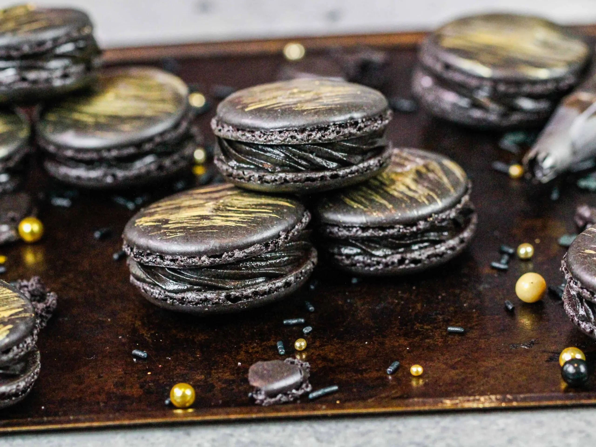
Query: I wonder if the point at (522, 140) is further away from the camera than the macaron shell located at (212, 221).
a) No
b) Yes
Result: b
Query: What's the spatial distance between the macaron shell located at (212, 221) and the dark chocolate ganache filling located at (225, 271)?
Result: 12 millimeters
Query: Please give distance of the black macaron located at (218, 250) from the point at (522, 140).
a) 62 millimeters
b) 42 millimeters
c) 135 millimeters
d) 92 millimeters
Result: c
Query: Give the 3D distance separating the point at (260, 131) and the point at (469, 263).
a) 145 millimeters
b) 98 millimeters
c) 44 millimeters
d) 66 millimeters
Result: d
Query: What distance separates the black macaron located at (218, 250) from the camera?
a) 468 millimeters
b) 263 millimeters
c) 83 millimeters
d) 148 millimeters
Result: b
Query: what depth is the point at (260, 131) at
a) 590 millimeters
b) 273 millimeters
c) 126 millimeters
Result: b
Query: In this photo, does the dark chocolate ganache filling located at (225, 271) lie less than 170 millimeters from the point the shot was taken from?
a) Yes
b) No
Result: b
